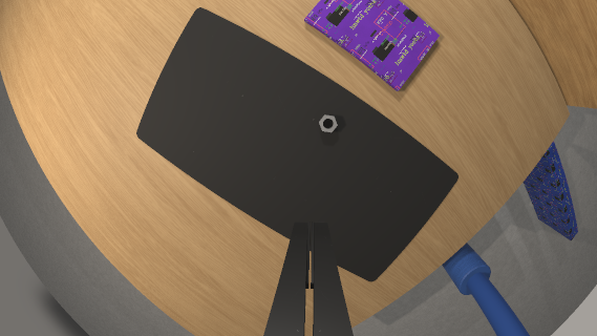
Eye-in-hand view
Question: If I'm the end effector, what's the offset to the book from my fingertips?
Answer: Right 9.5 centimetres, up 9.1 centimetres, forward 32.9 centimetres.

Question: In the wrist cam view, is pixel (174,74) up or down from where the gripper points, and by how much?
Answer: Up 2.3 centimetres.

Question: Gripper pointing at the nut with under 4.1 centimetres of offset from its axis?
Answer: No.

